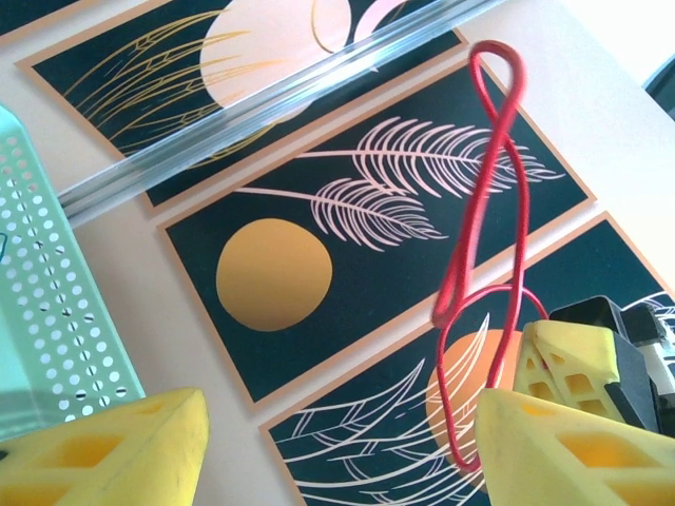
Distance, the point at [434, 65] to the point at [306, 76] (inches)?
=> around 9.0 in
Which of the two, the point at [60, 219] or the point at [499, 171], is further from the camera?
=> the point at [499, 171]
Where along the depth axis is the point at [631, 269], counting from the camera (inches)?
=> around 24.8 in
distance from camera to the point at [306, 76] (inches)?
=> around 27.6 in
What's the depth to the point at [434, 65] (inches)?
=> around 28.8 in
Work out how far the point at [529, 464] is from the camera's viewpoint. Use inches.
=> around 2.7 in
